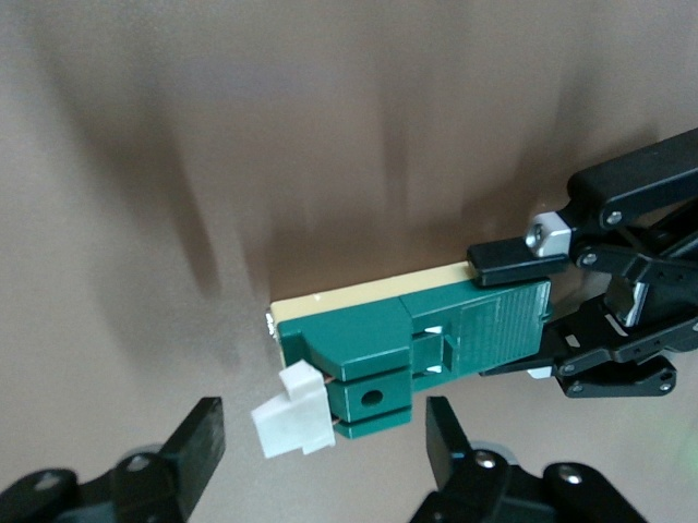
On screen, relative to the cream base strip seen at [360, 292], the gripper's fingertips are lower.
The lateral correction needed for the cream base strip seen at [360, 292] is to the right.
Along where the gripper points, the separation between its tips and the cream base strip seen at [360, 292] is 2.7 centimetres.
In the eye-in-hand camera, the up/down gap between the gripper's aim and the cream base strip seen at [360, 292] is 4.4 centimetres up.
